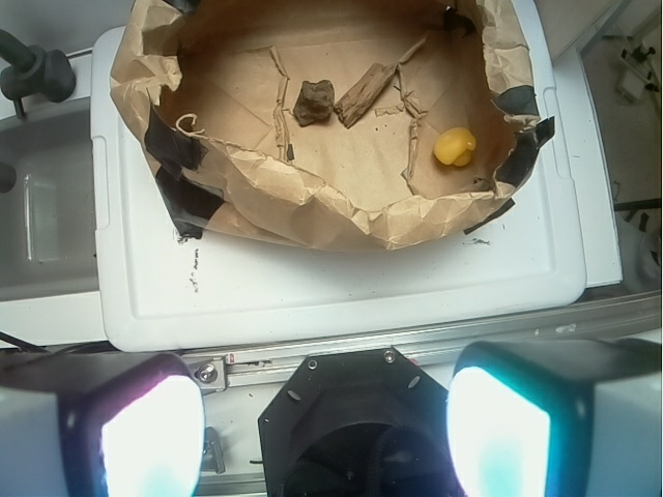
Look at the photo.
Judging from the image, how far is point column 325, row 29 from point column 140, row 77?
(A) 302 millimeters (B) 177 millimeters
B
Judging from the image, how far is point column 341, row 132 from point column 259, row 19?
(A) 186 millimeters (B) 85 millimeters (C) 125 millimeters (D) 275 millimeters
C
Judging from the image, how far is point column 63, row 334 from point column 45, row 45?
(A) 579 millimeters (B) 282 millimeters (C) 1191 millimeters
B
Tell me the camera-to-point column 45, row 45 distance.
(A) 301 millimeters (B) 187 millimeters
A
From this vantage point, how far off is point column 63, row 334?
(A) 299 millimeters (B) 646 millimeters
A
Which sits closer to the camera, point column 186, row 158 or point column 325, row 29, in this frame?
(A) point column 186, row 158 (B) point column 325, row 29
A
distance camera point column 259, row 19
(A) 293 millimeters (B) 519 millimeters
A
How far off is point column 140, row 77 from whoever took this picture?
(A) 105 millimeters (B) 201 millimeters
B
